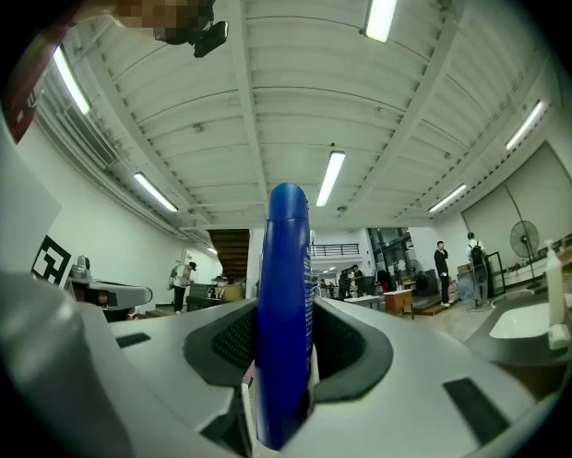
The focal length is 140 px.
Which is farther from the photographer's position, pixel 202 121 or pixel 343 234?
pixel 343 234

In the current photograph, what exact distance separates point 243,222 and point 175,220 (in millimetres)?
2208

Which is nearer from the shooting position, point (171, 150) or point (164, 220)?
point (171, 150)

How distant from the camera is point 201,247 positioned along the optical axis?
5.482 m

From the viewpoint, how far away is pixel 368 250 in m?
5.553

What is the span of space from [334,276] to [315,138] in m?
5.996

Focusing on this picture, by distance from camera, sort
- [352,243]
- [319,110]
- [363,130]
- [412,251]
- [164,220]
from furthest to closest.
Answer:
[352,243], [412,251], [164,220], [363,130], [319,110]

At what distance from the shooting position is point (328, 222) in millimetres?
3713

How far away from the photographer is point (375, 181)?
2.083 m

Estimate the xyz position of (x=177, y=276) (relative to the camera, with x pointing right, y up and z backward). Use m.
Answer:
(-3.029, -1.330, -3.234)

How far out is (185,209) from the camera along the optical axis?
3.188m

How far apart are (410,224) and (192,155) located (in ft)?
19.176

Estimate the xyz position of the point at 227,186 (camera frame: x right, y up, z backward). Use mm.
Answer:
(-1164, 831, -2592)

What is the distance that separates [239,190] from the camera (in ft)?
8.905

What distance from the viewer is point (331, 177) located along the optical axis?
75.31 inches

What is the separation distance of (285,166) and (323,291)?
2810 millimetres

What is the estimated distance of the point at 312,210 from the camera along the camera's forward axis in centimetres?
341.8

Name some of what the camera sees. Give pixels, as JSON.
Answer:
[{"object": "blue bottle", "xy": [286, 272]}]
